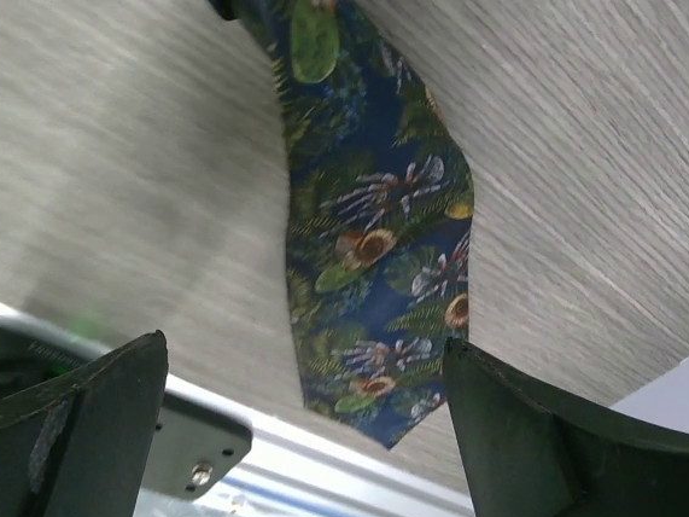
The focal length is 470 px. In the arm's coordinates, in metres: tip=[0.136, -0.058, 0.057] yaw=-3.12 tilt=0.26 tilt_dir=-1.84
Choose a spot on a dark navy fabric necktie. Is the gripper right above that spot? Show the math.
Dark navy fabric necktie: pixel (380, 205)
Where the gripper would land: (296, 273)
Error right in the picture ≈ 0.030 m
Error up in the picture ≈ 0.030 m
Picture right, in the arm's axes = (cos(yaw), sin(yaw)) = (cos(-3.12), sin(-3.12)) = (-1.000, -0.022)
Picture up, in the arm's axes = (-sin(yaw), cos(yaw)) = (0.022, -1.000)
Move = error right * picture right + error up * picture up = 0.030 * (-1.000, -0.022) + 0.030 * (0.022, -1.000) = (-0.029, -0.031) m
New position = tip + move = (0.136, -0.058) + (-0.029, -0.031) = (0.107, -0.089) m
Length of the move = sqrt((-0.029)^2 + (-0.031)^2) = 0.042 m
Lined up (within 0.02 m)? 0.042 >= 0.02, so no
